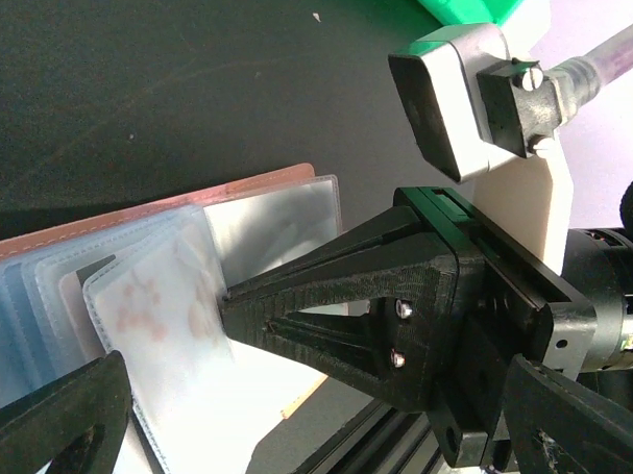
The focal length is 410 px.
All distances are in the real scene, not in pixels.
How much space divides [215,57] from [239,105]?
2.0cm

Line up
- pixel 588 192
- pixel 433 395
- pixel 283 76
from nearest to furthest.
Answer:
pixel 433 395, pixel 283 76, pixel 588 192

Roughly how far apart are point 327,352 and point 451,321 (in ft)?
0.14

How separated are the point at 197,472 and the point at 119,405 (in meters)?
0.05

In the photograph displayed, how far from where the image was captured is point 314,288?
0.431 ft

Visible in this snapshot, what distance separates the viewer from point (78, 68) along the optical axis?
0.12 meters

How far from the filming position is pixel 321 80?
0.22m

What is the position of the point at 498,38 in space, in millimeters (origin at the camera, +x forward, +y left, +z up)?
(103, -46, 50)

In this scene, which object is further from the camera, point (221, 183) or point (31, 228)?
point (221, 183)

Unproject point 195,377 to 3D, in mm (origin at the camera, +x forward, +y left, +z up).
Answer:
(129, 38, -45)

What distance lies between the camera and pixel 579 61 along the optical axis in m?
0.10

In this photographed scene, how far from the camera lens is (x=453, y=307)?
123mm

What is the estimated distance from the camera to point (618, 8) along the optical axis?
58.5 centimetres

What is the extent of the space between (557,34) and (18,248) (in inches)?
29.86

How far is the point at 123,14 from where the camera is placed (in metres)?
0.13

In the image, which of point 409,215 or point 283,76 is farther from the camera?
point 283,76

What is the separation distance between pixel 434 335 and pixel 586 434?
6.0 centimetres

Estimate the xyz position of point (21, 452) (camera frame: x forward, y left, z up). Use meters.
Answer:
(0.062, 0.045, -0.033)

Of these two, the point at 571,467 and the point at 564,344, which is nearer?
the point at 571,467

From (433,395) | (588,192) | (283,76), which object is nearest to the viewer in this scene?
(433,395)

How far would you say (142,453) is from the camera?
112 millimetres

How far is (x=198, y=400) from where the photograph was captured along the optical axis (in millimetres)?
130

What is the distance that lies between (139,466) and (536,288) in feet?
0.40
